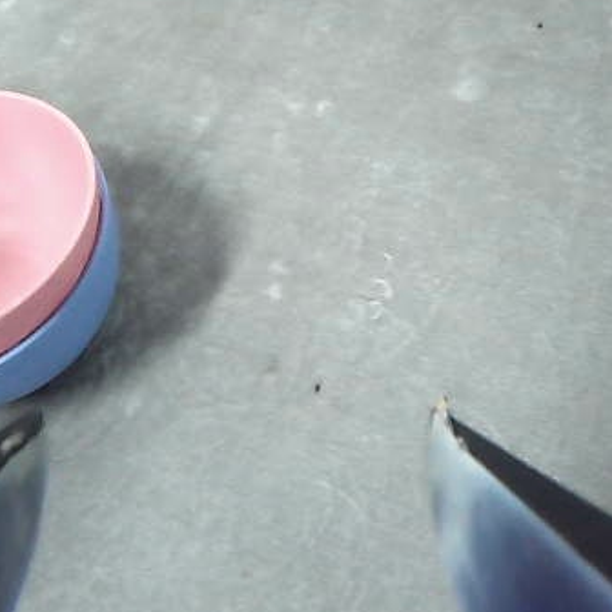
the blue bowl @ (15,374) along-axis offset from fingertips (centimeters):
17.7
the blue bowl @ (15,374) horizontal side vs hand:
left
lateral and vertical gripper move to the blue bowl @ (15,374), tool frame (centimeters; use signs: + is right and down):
(-8.9, 8.5)
